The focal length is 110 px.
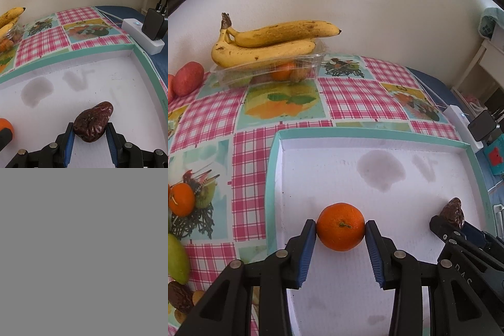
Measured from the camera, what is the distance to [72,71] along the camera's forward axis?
17.1cm

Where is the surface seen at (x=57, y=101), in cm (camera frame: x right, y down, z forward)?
(-3.8, 2.5, 14.7)

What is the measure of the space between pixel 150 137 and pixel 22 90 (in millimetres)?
214

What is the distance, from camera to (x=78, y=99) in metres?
0.15

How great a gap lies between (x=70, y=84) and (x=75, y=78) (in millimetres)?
12

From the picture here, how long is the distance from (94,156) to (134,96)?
101mm

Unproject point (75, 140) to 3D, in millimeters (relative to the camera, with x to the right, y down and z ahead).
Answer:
(-11, 71, 119)

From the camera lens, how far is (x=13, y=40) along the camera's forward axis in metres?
0.23

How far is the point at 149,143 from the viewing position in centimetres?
10.7

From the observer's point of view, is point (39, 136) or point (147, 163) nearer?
point (147, 163)

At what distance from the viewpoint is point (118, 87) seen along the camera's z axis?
151 mm

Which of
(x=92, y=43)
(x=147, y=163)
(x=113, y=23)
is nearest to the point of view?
(x=147, y=163)

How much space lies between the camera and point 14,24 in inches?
7.93

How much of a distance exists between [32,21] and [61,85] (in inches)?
13.22

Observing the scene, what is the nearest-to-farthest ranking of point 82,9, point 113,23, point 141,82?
1. point 141,82
2. point 113,23
3. point 82,9

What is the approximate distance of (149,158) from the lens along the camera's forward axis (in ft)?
0.18

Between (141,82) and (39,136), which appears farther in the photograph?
(141,82)

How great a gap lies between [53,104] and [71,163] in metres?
0.09

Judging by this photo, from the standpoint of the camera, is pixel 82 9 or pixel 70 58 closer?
pixel 70 58

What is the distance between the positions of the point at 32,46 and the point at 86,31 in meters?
0.13

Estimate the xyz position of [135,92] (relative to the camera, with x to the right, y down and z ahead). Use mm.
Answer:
(77, 11, 146)

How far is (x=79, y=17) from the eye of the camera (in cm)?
28.5

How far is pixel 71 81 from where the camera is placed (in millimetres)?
161
